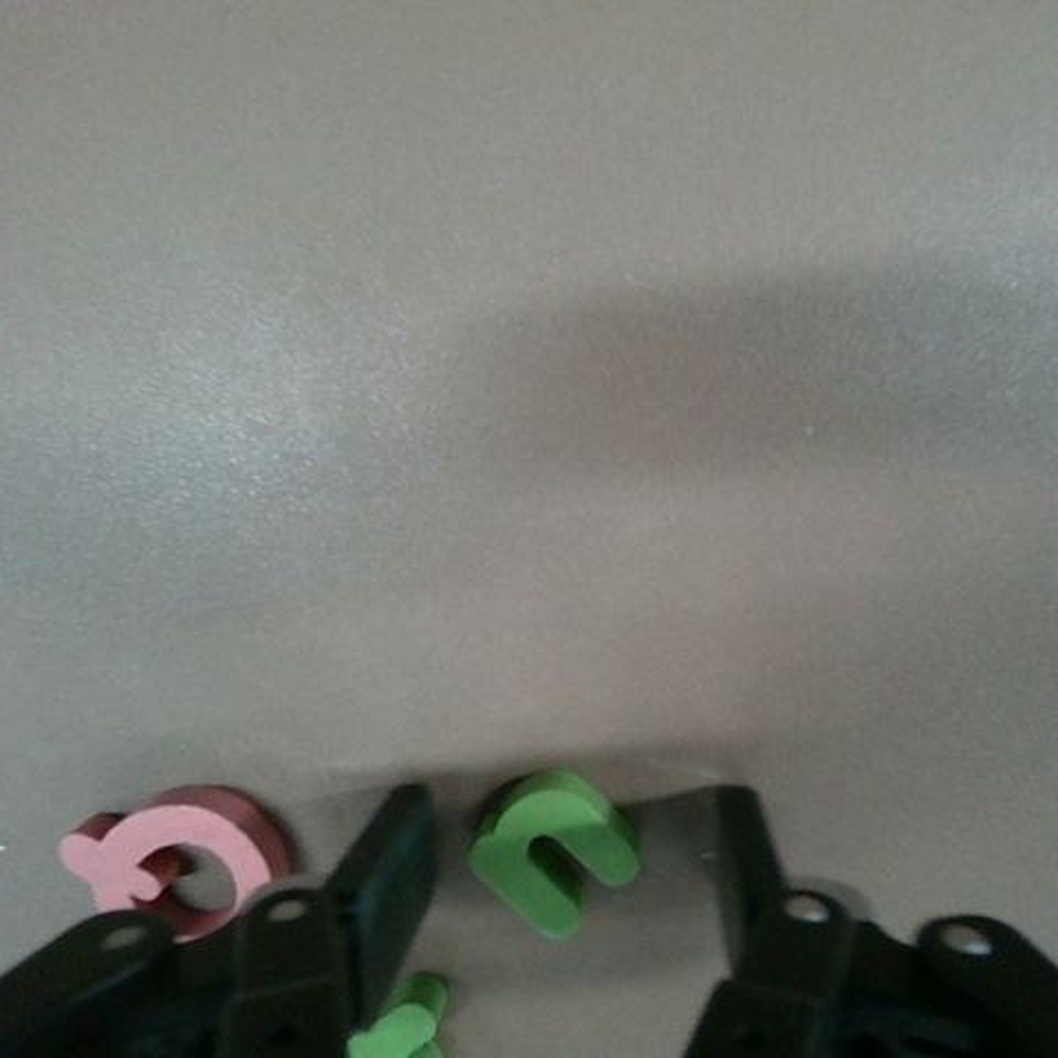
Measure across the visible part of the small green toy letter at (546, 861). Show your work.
Actual size ≈ 2.5 cm
Edges: (507, 901), (607, 801)
Size in the image = √((607 − 507)² + (901 − 801)²) = 141 px
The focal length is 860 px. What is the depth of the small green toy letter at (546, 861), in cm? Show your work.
Distance = focal length × actual size / size in the image = 860 × 2.5 / 141 = 15.2 cm
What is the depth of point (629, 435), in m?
0.144
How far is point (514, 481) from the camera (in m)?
0.146
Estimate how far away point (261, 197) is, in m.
0.139
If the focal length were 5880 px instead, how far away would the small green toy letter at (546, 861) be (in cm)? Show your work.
Distance = focal length × actual size / size in the image = 5880 × 2.5 / 141 = 104.3 cm
